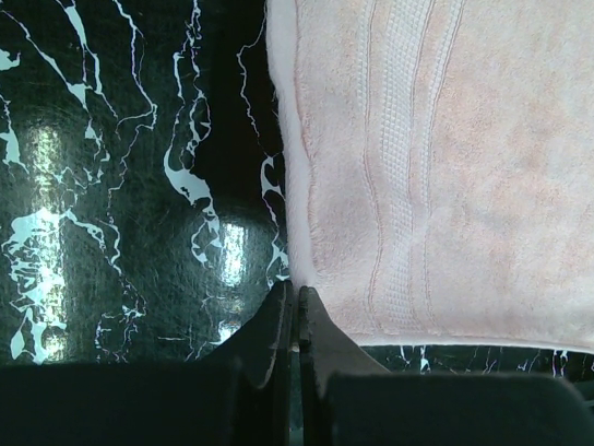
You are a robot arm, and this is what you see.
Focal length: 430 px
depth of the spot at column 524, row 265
33.1 cm
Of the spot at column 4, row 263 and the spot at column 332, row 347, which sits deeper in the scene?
the spot at column 4, row 263
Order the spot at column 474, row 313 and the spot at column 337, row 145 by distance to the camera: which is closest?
the spot at column 337, row 145
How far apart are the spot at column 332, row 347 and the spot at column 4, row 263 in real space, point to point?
20.6 cm
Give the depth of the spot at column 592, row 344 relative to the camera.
37.0 cm
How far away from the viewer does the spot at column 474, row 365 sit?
35.2 cm
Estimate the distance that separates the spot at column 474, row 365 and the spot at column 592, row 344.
11.7 cm
